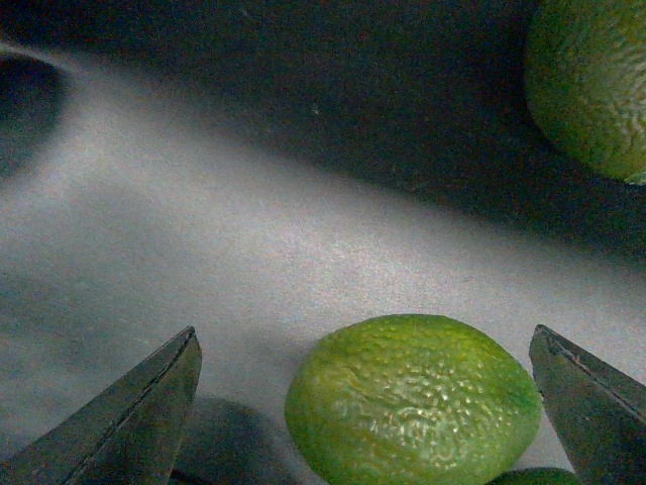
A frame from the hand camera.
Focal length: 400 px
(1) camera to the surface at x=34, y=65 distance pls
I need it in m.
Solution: approx. 0.174 meters
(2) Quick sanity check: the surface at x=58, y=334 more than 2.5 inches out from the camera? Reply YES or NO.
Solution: YES
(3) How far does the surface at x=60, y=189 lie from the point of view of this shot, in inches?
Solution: approx. 6.5 inches
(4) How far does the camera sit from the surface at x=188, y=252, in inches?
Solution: approx. 6.4 inches
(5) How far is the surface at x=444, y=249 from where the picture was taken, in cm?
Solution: approx. 16.2 centimeters
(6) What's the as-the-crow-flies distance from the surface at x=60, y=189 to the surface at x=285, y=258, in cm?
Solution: approx. 9.8 centimeters
